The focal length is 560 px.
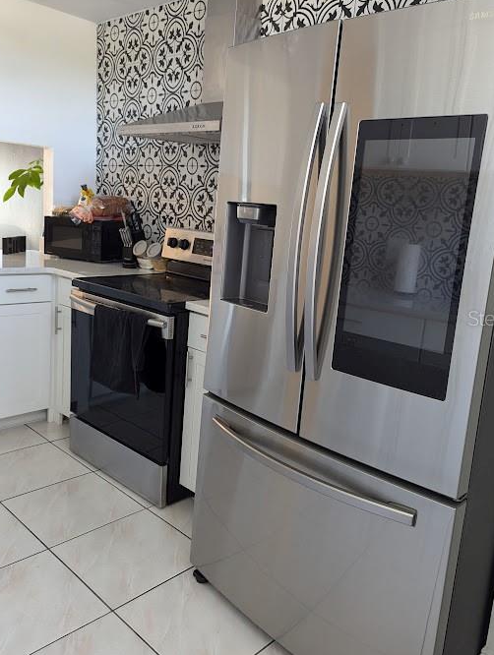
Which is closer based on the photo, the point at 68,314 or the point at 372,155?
the point at 372,155

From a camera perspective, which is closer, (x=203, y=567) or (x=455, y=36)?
(x=455, y=36)

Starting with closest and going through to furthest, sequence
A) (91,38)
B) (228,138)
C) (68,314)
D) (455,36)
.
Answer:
(455,36) → (228,138) → (68,314) → (91,38)

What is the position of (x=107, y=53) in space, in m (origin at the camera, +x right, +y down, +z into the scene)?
(-0.88, -1.73, 3.56)

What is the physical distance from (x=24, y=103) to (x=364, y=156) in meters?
2.73

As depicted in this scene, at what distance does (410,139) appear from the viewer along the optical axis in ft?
4.22

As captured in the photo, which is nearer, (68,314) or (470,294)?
(470,294)

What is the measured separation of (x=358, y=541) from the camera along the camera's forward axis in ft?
4.78

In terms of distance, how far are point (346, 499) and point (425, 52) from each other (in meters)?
1.09

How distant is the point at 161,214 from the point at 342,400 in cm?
218

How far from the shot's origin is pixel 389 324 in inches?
54.0

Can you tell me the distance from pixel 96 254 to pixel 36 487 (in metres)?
1.31

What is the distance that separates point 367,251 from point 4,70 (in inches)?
111

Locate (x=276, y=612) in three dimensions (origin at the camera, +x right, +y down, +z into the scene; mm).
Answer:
(88, 855, 1704)

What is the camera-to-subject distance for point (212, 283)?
1.79m

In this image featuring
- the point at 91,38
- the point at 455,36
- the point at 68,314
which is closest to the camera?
the point at 455,36

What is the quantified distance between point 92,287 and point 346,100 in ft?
5.23

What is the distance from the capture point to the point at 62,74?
3.52 metres

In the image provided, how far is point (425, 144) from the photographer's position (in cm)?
127

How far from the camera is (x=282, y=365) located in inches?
62.7

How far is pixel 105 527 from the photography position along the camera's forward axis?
229 centimetres

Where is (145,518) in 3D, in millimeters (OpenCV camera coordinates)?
(-423, 796, 2372)

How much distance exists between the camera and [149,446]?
96.0 inches
